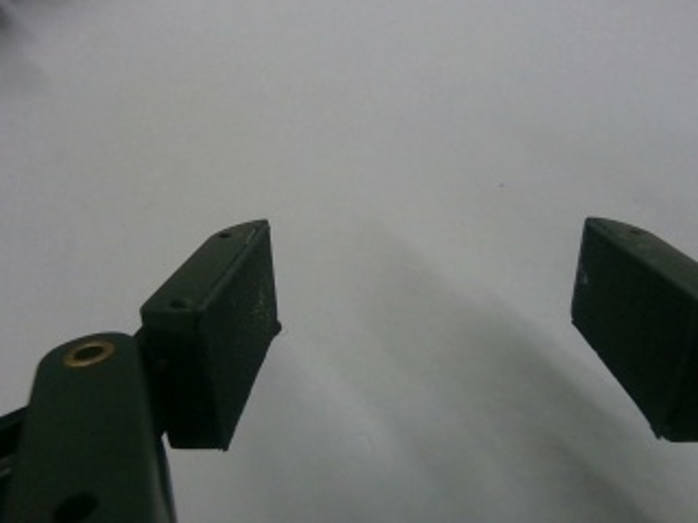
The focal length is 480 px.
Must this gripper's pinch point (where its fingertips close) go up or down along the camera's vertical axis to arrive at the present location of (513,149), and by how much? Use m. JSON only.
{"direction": "up", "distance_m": 0.045}

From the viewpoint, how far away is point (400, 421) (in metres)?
0.12

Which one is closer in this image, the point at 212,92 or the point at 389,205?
the point at 389,205

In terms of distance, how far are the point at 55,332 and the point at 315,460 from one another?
0.10 metres

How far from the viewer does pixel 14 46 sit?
28.2cm

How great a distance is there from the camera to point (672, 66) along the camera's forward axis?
15.6 centimetres

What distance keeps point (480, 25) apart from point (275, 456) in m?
0.18

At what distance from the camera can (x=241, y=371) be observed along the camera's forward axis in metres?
0.09

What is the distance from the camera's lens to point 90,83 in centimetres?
24.1

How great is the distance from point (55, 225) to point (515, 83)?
7.27 inches

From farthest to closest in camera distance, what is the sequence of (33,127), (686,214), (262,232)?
(33,127), (686,214), (262,232)

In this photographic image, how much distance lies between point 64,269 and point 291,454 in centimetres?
11.5

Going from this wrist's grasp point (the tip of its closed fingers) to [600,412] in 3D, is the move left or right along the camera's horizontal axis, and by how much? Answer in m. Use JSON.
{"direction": "right", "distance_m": 0.043}

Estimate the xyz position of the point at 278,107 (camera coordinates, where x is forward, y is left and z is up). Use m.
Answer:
(0.196, 0.028, 0.063)

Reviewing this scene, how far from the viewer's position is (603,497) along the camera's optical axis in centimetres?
10.2

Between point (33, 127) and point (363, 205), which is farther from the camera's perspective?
point (33, 127)

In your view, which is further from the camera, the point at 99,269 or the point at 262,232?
the point at 99,269

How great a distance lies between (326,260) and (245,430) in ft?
0.18

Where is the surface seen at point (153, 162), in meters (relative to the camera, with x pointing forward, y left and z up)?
(0.198, 0.078, 0.040)

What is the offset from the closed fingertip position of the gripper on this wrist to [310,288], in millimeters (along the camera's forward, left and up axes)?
(38, 31, -2)

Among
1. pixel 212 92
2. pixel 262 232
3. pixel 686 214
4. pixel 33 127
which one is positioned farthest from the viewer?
pixel 33 127

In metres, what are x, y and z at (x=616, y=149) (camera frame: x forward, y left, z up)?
(0.145, -0.086, 0.036)

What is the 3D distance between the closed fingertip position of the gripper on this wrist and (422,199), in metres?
0.05

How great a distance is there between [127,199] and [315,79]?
0.290ft

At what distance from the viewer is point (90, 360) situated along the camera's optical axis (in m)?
0.07

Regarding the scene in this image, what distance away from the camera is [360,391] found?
0.421 feet

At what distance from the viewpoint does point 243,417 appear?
0.13 m
